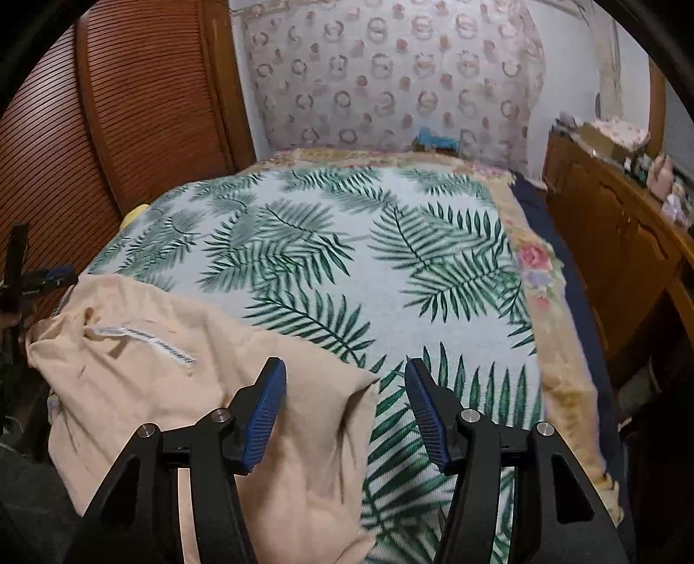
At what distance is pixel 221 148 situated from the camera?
111.6cm

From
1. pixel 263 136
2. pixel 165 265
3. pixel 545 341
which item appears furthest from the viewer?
pixel 263 136

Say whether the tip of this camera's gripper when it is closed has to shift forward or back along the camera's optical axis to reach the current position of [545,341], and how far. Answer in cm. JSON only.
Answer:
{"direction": "forward", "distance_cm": 36.0}

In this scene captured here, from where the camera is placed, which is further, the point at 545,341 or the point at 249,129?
the point at 249,129

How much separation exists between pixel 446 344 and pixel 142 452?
0.169 metres

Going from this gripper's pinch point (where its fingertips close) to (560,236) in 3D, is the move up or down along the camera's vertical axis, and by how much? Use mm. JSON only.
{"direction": "up", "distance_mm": 249}

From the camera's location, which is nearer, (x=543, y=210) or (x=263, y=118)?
(x=543, y=210)

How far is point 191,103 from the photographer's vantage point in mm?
833

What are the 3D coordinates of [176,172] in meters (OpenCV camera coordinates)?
(-0.718, -0.524, 0.892)

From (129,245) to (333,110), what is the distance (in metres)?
1.872

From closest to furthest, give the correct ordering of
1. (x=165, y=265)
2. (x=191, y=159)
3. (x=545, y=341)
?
(x=165, y=265) < (x=545, y=341) < (x=191, y=159)

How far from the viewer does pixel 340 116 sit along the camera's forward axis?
1701mm

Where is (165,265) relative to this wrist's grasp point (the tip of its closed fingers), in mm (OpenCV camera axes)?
(-227, -76, 153)

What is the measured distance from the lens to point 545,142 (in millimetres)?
1307

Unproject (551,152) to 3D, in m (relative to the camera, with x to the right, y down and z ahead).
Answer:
(1.392, -0.989, 1.268)

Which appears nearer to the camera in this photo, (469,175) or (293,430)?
(293,430)

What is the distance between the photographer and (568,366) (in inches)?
17.02

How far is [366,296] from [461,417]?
14.1cm

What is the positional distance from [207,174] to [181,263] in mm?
1072

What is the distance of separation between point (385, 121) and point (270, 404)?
2.037 meters

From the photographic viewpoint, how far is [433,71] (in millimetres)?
1276

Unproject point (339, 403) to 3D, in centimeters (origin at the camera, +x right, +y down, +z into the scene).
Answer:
(-0.3, 4.4, 10.8)

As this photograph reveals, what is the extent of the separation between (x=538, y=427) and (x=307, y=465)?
8.8 cm

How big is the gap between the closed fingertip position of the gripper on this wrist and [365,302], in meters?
0.080

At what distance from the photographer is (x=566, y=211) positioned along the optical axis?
3.908 ft

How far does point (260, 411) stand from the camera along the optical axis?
0.262ft

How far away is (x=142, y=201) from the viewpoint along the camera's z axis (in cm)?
76.7
